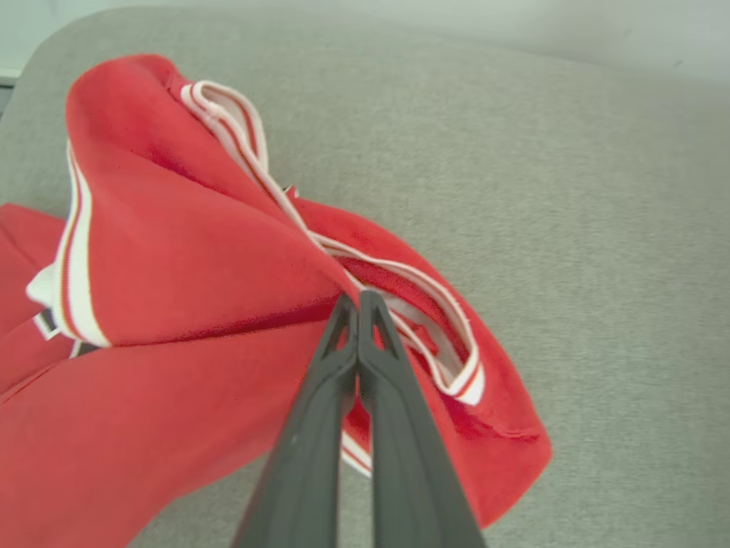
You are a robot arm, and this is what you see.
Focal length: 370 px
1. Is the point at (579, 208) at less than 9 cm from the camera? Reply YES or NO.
NO.
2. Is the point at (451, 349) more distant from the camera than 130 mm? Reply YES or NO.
YES.
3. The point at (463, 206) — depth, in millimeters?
Around 194 mm.
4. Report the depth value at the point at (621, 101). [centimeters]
Around 22.0 cm.
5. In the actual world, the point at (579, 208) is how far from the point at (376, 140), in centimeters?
Around 11.4 cm.
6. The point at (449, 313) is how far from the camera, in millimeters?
Around 162 mm.
